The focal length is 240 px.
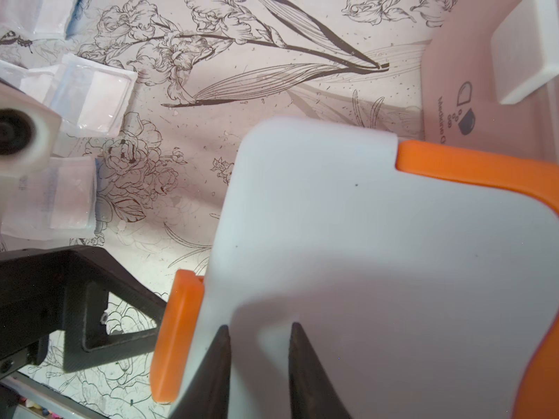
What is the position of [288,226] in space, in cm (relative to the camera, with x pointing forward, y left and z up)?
(10.5, -0.3, -0.7)

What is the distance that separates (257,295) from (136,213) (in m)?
0.23

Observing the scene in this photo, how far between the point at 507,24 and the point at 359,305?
179 millimetres

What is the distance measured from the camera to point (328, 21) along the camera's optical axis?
0.29 m

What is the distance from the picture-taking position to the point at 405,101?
27.3 cm

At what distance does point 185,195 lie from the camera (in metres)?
0.27

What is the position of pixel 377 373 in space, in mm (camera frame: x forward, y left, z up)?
(99, -38, -61)

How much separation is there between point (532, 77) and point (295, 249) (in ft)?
0.50

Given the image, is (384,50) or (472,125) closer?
(472,125)

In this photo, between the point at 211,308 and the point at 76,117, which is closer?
the point at 211,308

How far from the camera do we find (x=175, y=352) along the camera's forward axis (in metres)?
0.10

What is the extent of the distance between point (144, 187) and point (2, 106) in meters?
0.20

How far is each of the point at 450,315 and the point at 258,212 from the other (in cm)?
8.6

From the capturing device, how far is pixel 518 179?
103 mm

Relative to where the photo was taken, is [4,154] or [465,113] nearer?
[4,154]

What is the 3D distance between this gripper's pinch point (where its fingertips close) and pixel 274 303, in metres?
0.01

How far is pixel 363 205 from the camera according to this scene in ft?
0.34

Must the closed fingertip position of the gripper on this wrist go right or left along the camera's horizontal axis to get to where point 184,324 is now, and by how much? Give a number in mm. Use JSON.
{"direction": "left", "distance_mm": 33}

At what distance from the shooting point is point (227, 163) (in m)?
0.27

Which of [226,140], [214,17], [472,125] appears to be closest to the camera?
[472,125]

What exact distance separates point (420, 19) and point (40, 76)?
49.6cm

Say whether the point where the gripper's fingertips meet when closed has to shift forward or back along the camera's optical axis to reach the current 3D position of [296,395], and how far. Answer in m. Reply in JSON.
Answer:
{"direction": "back", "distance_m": 0.020}

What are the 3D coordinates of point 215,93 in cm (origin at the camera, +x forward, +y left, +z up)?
(28.5, 8.2, 13.5)

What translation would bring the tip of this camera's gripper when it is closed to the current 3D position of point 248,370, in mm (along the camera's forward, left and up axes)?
(3, 5, -14)

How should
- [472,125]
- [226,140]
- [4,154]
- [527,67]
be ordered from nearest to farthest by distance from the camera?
[4,154] < [527,67] < [472,125] < [226,140]

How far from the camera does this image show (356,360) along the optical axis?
3.92 inches

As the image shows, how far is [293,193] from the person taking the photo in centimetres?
10.7
